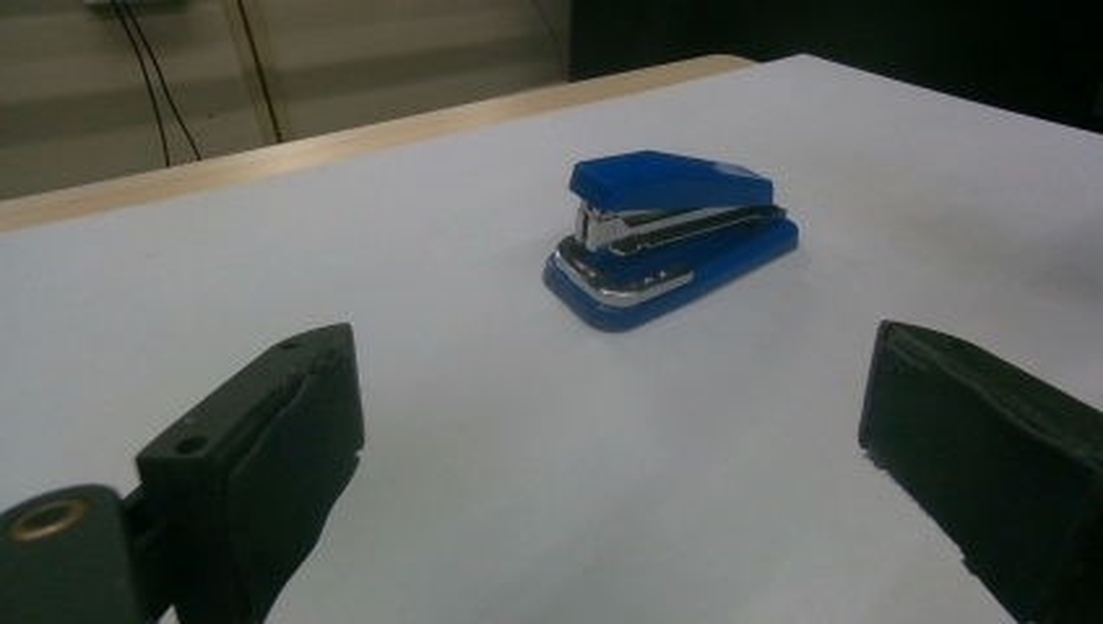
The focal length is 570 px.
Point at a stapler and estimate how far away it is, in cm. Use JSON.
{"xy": [680, 222], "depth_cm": 26.2}
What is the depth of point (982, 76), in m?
0.657
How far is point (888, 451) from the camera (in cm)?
8.3
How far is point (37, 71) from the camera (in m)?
1.028
